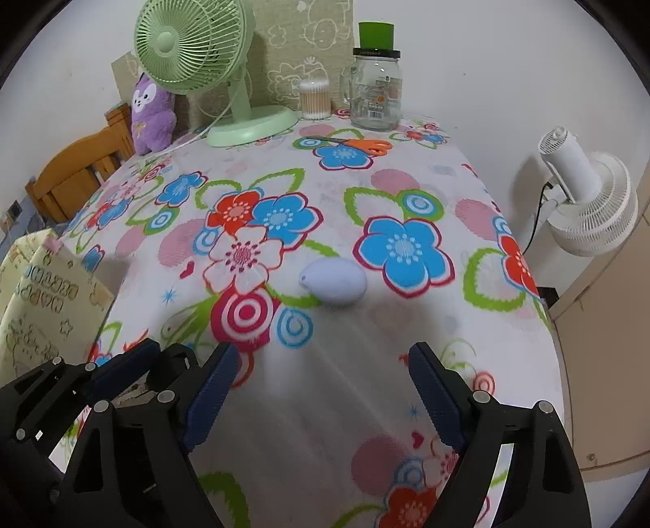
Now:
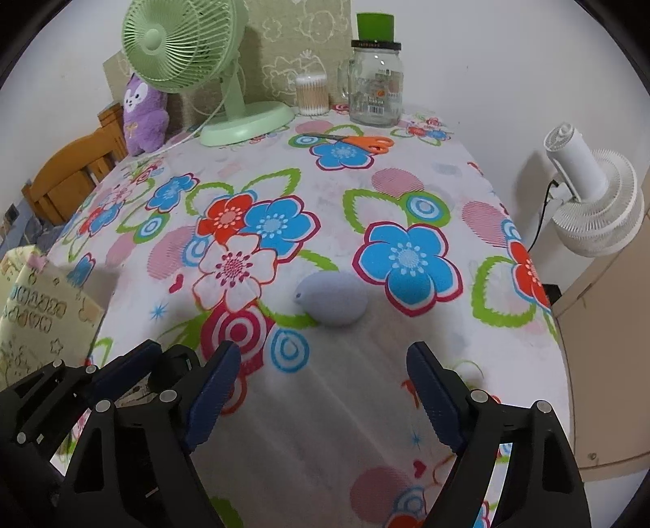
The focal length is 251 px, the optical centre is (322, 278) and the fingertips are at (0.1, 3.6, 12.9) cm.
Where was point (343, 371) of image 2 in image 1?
[344, 346]
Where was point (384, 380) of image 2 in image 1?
[382, 355]
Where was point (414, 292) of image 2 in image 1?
[409, 277]
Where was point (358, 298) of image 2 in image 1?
[358, 282]
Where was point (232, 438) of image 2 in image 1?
[238, 412]
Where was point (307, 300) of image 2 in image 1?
[311, 283]
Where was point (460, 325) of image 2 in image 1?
[453, 307]
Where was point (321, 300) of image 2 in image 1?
[324, 283]
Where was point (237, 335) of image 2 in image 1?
[245, 315]
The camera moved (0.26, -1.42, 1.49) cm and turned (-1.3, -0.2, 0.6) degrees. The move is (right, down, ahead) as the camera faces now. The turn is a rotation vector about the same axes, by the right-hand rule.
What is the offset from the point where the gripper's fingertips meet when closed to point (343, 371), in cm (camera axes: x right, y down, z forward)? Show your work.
In image 1: (344, 346)
Lens distortion: too large to triangulate
Estimated depth: about 13.3 cm
Right of the camera: about 1.2 cm
Down from the camera: about 5.2 cm
Offset = (right, down, depth) - fingertips = (1.2, 5.2, 13.3) - (0.1, 3.6, 12.9) = (1.1, 1.6, 0.4) cm
Is that point where the fingertips would close? maybe
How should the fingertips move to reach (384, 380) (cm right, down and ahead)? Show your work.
In image 1: (382, 355)
Lens distortion: too large to triangulate
Estimated depth: about 12.8 cm
Right of the camera: about 3.4 cm
Down from the camera: about 5.7 cm
Offset = (right, down, depth) - fingertips = (3.4, 5.7, 12.8) - (0.1, 3.6, 12.9) = (3.3, 2.1, -0.1) cm
Is that point where the fingertips would close? no
